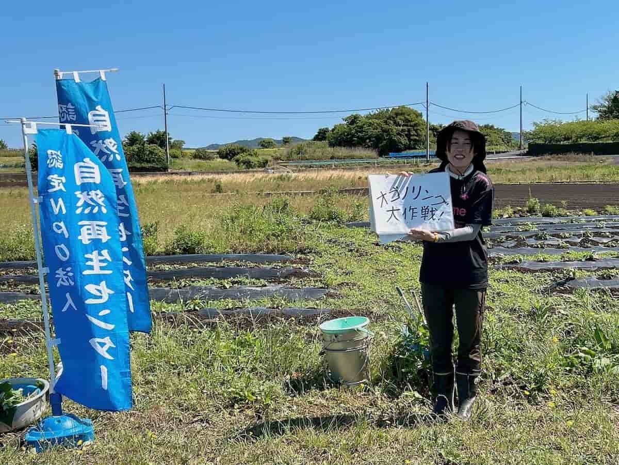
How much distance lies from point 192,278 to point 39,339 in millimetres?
2933

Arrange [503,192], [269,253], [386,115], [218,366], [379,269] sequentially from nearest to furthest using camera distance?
[218,366], [379,269], [269,253], [503,192], [386,115]

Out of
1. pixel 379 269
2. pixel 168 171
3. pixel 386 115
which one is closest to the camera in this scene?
pixel 379 269

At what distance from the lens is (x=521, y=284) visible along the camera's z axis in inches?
251

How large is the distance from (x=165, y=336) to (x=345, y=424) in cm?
176

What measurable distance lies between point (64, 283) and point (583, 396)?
125 inches

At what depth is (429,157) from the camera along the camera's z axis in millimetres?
46969

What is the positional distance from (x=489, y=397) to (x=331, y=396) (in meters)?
1.01

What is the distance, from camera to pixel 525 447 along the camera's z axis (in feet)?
8.78

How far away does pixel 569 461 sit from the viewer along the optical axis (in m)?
2.55

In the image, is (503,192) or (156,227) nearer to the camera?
(156,227)

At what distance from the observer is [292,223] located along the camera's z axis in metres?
10.2

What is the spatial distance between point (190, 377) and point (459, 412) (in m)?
1.77

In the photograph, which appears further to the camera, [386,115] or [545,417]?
[386,115]

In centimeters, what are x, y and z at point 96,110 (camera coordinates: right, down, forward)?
(-137, -79, 335)

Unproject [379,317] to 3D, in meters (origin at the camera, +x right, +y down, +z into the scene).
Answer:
(0.68, 0.83, 5.09)

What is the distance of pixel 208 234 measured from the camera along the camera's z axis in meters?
9.48

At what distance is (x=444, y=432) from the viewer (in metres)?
2.84

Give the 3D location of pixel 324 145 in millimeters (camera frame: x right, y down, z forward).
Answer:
(1675, -9901, 59219)

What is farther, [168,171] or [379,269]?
[168,171]

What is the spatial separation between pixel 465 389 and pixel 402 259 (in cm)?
494

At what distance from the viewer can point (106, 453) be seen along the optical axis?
9.05ft

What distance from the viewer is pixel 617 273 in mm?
6559
